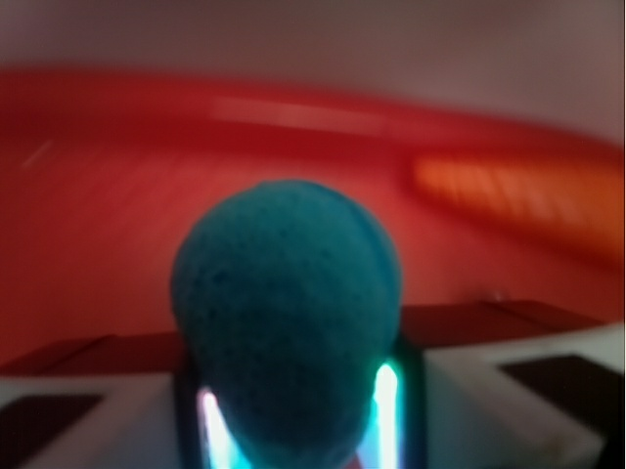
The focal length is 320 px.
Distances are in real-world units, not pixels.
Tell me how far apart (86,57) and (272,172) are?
7.9 cm

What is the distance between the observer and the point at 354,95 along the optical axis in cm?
11.7

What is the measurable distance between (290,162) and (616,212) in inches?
4.44

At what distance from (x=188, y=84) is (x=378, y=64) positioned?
71 mm

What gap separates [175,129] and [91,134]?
0.090ft

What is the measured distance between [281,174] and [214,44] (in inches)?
2.23

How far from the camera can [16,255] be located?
9.3 cm

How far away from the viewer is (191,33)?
0.115m

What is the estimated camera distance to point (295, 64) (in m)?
0.117

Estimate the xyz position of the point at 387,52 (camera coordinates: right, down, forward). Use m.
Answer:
(0.036, -0.074, 0.124)

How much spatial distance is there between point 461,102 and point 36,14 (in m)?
0.170

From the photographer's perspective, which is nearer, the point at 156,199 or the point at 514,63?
the point at 156,199

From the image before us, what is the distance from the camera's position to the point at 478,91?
0.126m

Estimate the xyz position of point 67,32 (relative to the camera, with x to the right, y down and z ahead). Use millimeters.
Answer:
(-85, -77, 109)

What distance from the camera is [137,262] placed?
97 mm

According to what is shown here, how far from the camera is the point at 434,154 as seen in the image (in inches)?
4.36

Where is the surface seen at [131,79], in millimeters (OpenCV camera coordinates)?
(-57, -55, 107)

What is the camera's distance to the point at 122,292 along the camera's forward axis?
0.310 ft

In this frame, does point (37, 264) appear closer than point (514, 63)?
Yes

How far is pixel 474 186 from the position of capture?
4.21 inches

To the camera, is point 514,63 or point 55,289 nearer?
point 55,289
